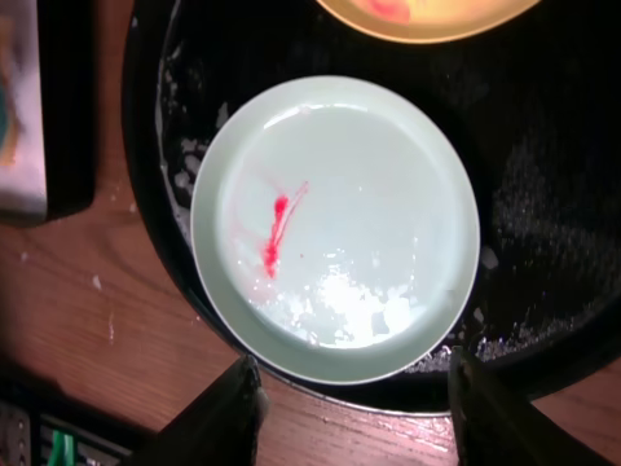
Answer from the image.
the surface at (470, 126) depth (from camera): 0.22 m
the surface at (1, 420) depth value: 0.40 m
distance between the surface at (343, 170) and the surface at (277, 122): 0.06 m
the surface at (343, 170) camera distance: 0.26 m
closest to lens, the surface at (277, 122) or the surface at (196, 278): The surface at (277, 122)
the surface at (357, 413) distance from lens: 0.28 m
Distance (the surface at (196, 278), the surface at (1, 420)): 0.25 m
